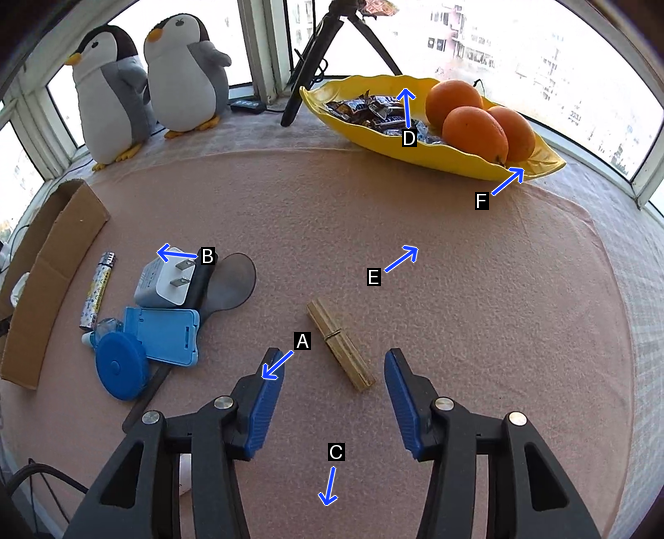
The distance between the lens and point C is eleven centimetres.
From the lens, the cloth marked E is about eighteen centimetres away.
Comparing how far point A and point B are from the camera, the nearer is point A.
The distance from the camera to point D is twenty-six centimetres.
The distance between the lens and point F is twenty-one centimetres.
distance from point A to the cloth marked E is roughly fourteen centimetres
